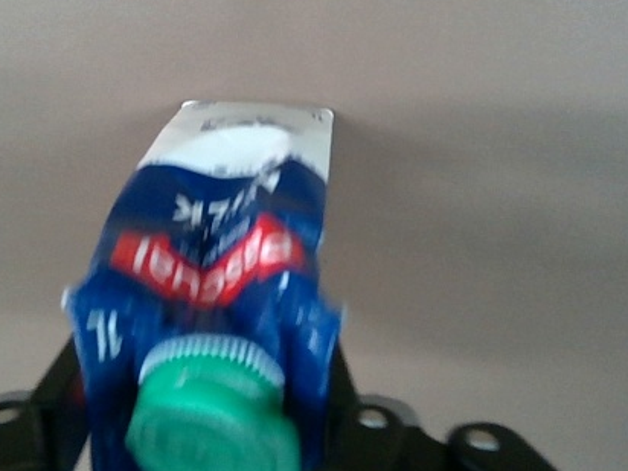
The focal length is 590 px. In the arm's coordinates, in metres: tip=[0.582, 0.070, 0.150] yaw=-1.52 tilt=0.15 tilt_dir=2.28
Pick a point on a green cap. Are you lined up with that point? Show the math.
Green cap: pixel (214, 430)
Going straight down, the gripper lands at: (208, 364)
Offset right in the picture ≈ 0.011 m
Offset up in the picture ≈ 0.020 m, ignoring height (the point only appears below the landing spot because of the viewpoint)
Picture right, in the arm's axes = (cos(yaw), sin(yaw)) = (cos(-1.52), sin(-1.52)) = (0.051, -0.999)
Picture up, in the arm's axes = (-sin(yaw), cos(yaw)) = (0.999, 0.051)
Move = offset right × picture right + offset up × picture up = 0.011 × (0.051, -0.999) + 0.020 × (0.999, 0.051) = (0.021, -0.010) m
New position = tip + move = (0.582, 0.070) + (0.021, -0.010) = (0.603, 0.060) m
Distance to move = √(0.021² + (-0.010)²) = 0.023 m
Lined up (within 0.02 m)? 0.023 ≥ 0.02, so no
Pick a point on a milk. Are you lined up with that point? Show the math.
Milk: pixel (214, 269)
Going straight down, the gripper lands at: (208, 364)
Offset right in the picture ≈ 0.007 m
Offset up in the picture ≈ 0.042 m
Picture right, in the arm's axes = (cos(yaw), sin(yaw)) = (cos(-1.52), sin(-1.52)) = (0.051, -0.999)
Picture up, in the arm's axes = (-sin(yaw), cos(yaw)) = (0.999, 0.051)
Move = offset right × picture right + offset up × picture up = 0.007 × (0.051, -0.999) + 0.042 × (0.999, 0.051) = (0.042, -0.005) m
New position = tip + move = (0.582, 0.070) + (0.042, -0.005) = (0.624, 0.065) m
Distance to move = √(0.042² + (-0.005)²) = 0.042 m
Lined up (within 0.02 m)? 0.042 ≥ 0.02, so no
